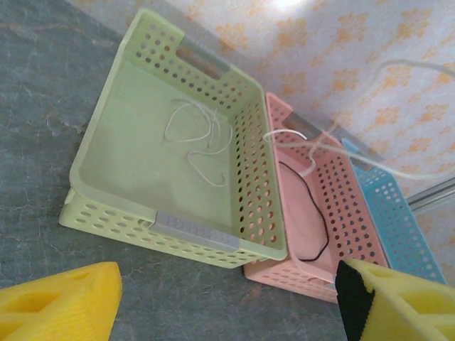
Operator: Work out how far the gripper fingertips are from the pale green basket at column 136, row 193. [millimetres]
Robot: Estimated at 229 millimetres.
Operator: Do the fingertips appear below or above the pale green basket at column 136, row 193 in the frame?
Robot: In the frame, the fingertips are below the pale green basket at column 136, row 193.
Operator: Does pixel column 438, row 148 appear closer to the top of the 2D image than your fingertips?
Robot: Yes.
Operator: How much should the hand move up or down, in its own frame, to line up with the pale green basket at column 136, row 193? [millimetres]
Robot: Go 81 millimetres down.
